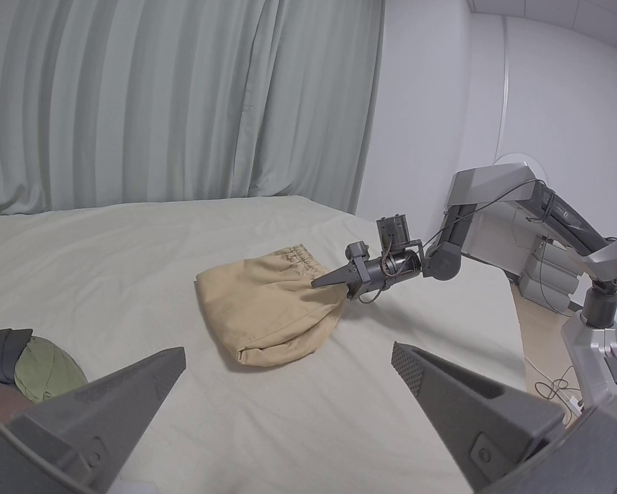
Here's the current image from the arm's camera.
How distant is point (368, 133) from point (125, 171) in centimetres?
203.9 centimetres
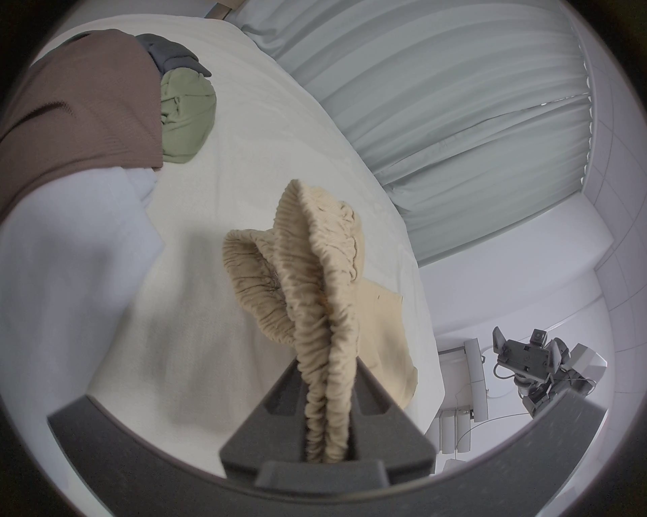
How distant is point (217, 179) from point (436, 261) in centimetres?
232.3 centimetres
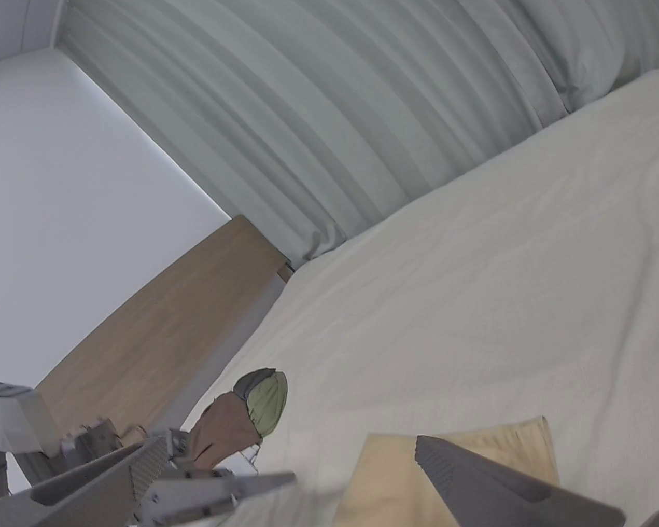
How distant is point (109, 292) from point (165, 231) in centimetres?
42.8 centimetres
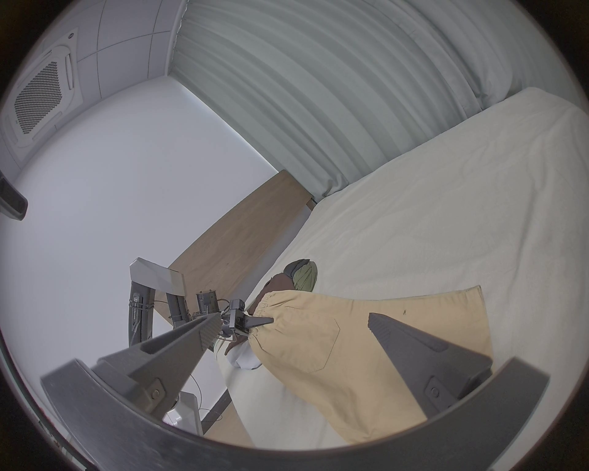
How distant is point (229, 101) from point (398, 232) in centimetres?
169.7 centimetres
